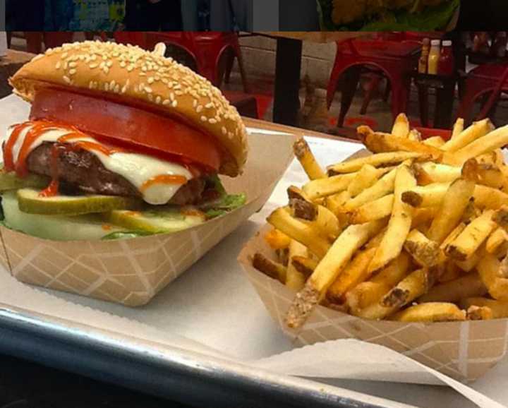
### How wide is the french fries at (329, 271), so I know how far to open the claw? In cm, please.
0.9 cm wide.

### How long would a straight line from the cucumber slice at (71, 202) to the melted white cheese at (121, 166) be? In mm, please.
About 28 mm apart.

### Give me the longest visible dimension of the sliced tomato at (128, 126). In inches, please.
Around 3.5 in long.

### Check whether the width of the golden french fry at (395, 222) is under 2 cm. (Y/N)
Y

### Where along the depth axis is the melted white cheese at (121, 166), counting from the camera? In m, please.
It's about 0.511 m away.

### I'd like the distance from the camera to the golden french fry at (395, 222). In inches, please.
It's 17.6 in away.

